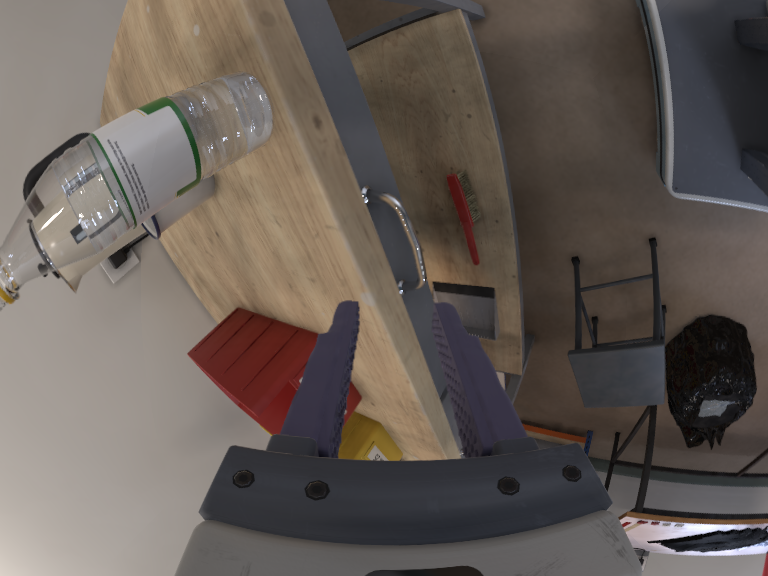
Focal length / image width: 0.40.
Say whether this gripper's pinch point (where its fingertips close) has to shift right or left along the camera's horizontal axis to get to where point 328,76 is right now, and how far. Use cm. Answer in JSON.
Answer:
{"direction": "left", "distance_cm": 6.2}

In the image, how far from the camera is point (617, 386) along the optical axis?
0.68 meters

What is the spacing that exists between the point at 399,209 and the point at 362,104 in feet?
0.42

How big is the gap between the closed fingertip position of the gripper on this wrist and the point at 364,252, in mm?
91

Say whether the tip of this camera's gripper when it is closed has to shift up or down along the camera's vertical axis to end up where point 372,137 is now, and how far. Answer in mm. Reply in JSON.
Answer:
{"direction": "up", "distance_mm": 183}

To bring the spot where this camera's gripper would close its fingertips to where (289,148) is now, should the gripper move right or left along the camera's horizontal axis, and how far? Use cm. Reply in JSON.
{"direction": "left", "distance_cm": 7.2}

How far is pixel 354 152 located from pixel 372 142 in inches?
1.35

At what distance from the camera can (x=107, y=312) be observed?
0.50 meters

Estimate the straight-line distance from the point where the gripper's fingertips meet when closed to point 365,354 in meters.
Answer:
0.18

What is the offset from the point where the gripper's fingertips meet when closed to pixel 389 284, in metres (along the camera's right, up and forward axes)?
(-0.002, 0.018, 0.108)

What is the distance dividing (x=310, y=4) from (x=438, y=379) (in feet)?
1.84

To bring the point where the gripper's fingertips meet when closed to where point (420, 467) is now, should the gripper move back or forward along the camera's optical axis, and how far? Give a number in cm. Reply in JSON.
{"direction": "back", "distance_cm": 11.3}

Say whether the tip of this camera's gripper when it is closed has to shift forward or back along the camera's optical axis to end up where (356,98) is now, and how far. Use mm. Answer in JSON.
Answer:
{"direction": "forward", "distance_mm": 123}

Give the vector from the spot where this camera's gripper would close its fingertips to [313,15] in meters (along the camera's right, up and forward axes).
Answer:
(-0.078, 0.292, 0.056)

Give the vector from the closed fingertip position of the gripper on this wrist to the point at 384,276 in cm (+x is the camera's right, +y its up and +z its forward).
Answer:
(-0.6, 2.5, 10.1)

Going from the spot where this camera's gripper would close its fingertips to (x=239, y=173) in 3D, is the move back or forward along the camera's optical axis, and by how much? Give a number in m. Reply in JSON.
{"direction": "forward", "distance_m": 0.076}

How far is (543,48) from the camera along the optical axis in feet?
2.01

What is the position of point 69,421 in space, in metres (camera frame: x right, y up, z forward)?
(-0.729, -0.309, 0.400)

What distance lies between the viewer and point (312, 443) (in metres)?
0.07

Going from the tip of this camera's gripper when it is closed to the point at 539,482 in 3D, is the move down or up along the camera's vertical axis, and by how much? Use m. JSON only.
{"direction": "down", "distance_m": 0.024}
